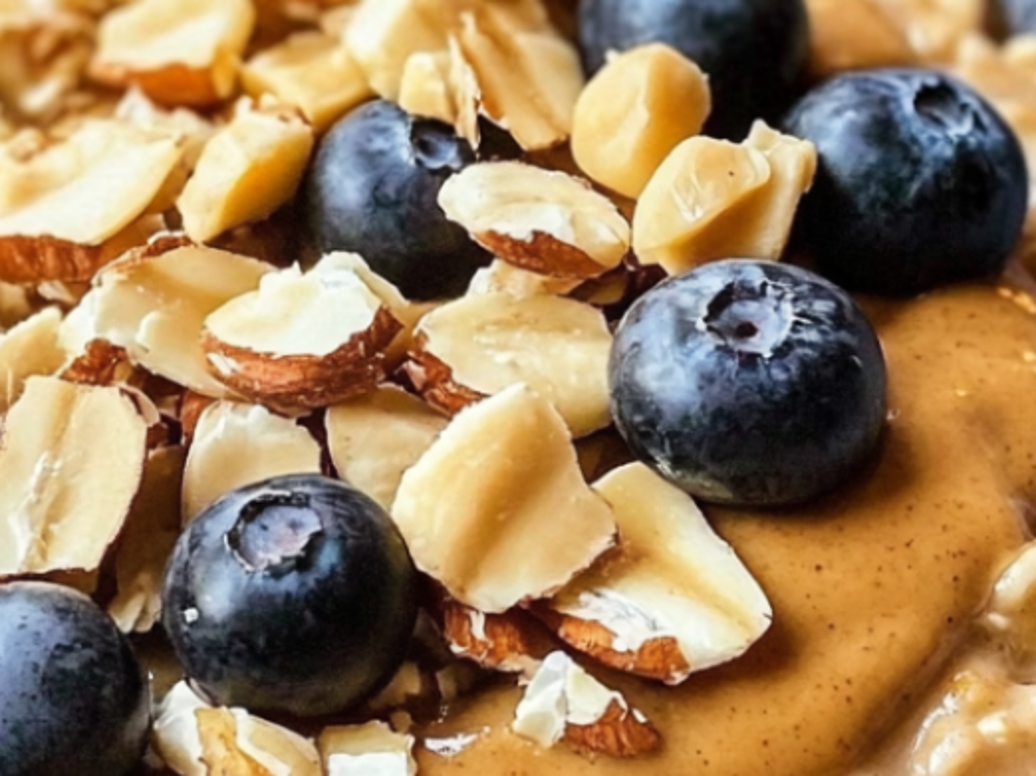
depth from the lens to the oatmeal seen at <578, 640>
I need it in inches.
Approximately 8.8 in.

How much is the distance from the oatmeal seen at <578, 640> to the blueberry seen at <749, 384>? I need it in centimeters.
That's roughly 1.9 cm.

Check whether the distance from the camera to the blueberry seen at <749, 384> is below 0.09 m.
no

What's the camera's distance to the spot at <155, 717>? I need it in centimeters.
22.4 cm.

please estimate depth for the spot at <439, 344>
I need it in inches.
Maybe 9.3 in.

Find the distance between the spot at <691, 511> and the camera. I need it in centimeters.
Approximately 23.0 cm.

